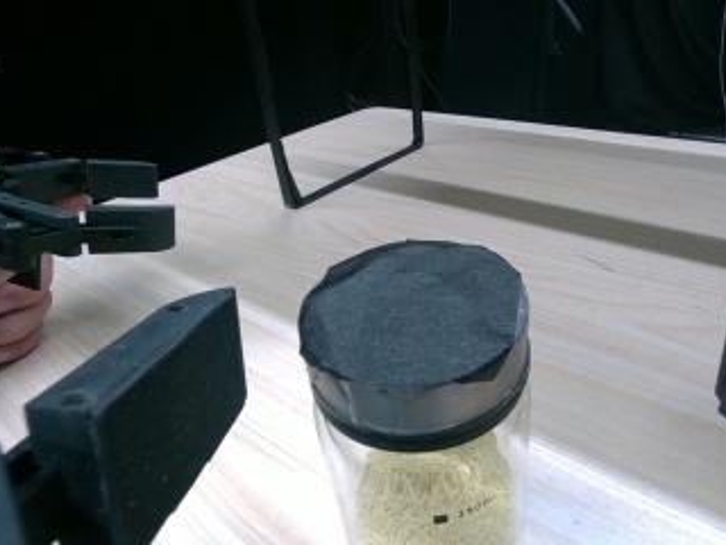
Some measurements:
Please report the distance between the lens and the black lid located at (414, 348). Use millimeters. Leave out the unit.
105
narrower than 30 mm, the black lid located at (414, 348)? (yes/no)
No.
